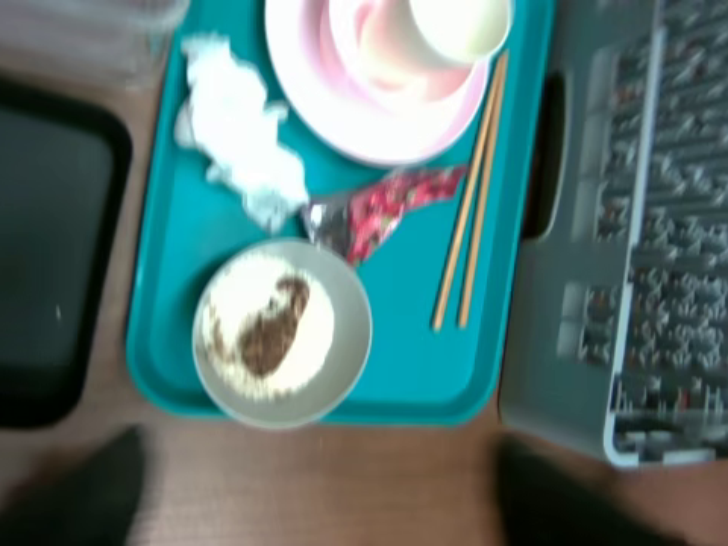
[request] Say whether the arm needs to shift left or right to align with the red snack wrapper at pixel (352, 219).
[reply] With the gripper as reference, the red snack wrapper at pixel (352, 219) sits to the right.
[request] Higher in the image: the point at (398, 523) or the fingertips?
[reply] In the image, the fingertips appear higher than the point at (398, 523).
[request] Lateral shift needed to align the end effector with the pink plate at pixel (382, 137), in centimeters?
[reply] The TCP must translate sideways to align with the pink plate at pixel (382, 137), by 4.6 cm right.
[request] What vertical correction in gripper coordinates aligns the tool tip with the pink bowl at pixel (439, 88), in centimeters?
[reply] The up/down offset of the pink bowl at pixel (439, 88) from the tool axis, in gripper coordinates, is 3.7 cm up.
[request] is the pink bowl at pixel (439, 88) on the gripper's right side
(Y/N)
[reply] Y
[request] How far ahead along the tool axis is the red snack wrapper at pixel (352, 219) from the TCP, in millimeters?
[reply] To be level with the red snack wrapper at pixel (352, 219), the gripper must still advance 256 mm.
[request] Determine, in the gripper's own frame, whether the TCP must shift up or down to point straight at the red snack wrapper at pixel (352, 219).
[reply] To aim directly at the red snack wrapper at pixel (352, 219), the end effector must shift, in its own frame, down.
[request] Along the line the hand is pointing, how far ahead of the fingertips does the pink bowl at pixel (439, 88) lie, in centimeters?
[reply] The approach-axis offset between the TCP and the pink bowl at pixel (439, 88) is 29.9 cm.
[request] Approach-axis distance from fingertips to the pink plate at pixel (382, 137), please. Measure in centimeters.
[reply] Along the gripper's pointing direction, the pink plate at pixel (382, 137) lies ahead of the fingertips by 30.7 cm.
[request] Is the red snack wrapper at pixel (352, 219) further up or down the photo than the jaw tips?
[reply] In the photo, the red snack wrapper at pixel (352, 219) appears further up.
